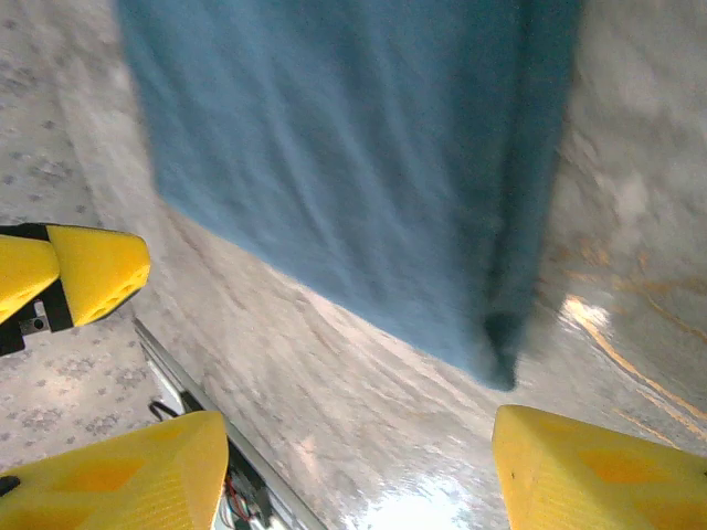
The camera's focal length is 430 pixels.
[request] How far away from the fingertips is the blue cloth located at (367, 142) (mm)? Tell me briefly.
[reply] It measures 68 mm.
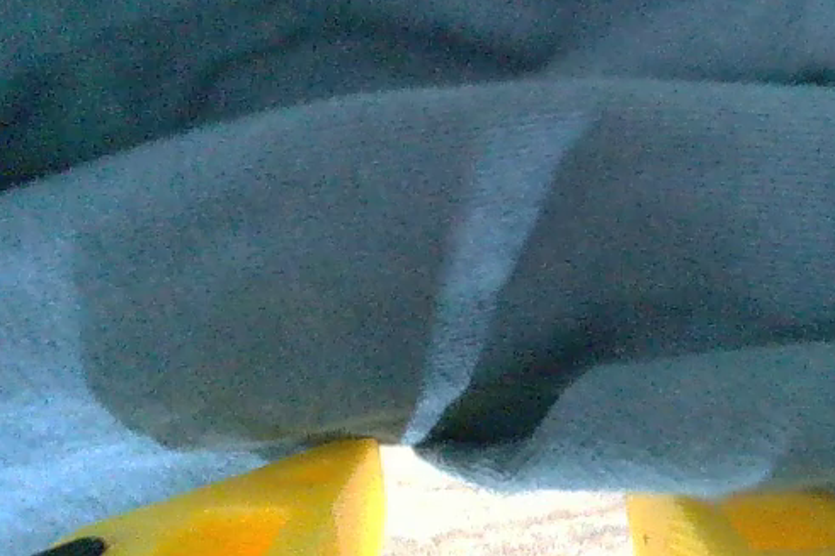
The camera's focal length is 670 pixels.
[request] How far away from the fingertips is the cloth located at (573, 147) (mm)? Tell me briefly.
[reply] It measures 47 mm.
